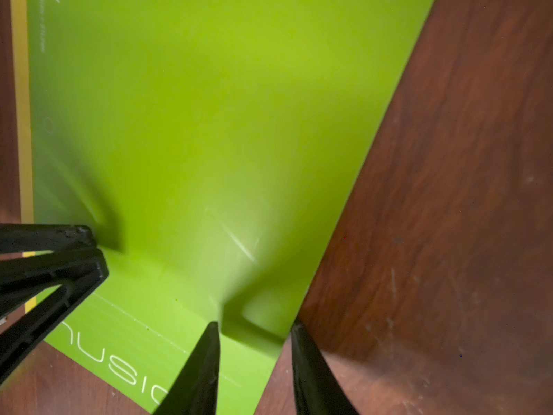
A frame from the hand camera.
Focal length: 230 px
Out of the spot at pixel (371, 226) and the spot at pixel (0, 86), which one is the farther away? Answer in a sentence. Of the spot at pixel (371, 226) and the spot at pixel (0, 86), the camera is farther from the spot at pixel (0, 86).
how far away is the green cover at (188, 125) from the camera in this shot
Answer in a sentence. Seen from the camera, the green cover at (188, 125) lies at a depth of 0.083 metres.
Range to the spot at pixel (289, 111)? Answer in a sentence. The spot at pixel (289, 111) lies at roughly 0.075 metres from the camera.
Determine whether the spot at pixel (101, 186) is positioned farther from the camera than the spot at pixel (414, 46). yes
